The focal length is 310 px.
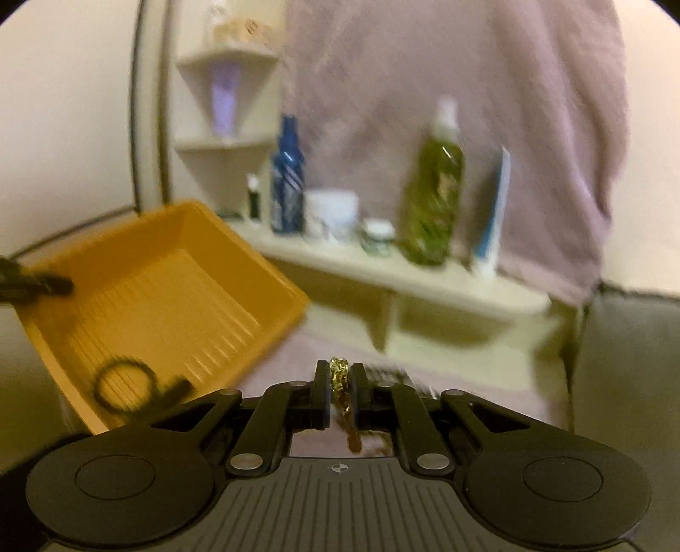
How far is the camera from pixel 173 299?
1.090 feet

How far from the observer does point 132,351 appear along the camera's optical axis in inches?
10.57

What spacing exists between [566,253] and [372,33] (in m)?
0.338

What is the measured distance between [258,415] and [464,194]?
0.323 meters

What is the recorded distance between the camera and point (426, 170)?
0.293 meters

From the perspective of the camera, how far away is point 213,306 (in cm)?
35.8

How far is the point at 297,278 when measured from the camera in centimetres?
47.8

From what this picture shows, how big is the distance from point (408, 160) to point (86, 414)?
396 millimetres

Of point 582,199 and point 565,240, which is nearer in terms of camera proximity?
point 582,199

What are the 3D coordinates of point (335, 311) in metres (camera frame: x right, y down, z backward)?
(0.002, 0.030, -0.427)

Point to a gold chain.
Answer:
(340, 374)

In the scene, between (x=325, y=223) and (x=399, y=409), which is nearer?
(x=399, y=409)

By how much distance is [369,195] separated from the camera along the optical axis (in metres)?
0.367

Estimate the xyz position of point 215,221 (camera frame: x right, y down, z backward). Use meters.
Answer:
(-0.149, -0.087, -0.364)

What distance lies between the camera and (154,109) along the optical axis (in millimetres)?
445

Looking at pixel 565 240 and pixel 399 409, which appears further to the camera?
pixel 565 240

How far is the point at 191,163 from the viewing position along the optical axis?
0.410 meters

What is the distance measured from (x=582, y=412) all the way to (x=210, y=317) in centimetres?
42.1

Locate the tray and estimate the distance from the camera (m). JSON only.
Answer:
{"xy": [177, 237], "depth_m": 0.362}
